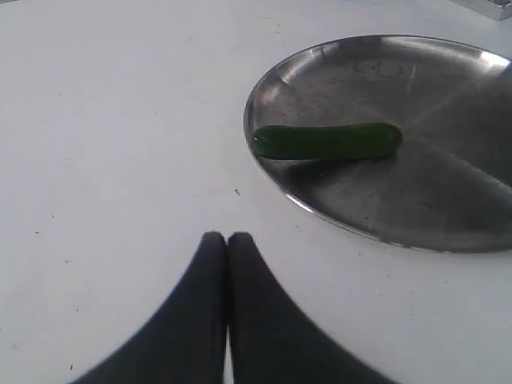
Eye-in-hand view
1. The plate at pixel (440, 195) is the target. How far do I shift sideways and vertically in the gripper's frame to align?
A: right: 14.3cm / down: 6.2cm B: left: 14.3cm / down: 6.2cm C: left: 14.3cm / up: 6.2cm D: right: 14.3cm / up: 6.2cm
A
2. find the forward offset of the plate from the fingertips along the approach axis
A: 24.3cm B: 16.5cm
B
